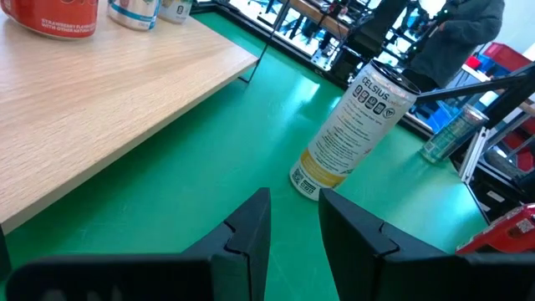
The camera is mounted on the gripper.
**Question:** From where the fingers are now, what move reaches the silver can at x=135, y=12? Give all three directions. Answer in centimeters. No need to be exact.
**Answer:** left: 17, up: 10 and forward: 25

**Question:** Check: the red can at x=62, y=19 lies to the left of the end effector? Return a boolean.
**Answer:** true

**Question:** How far should the end effector advance along its axis to be level with the red can at x=62, y=19 in centimeters? No need to be exact.
**Answer:** 15

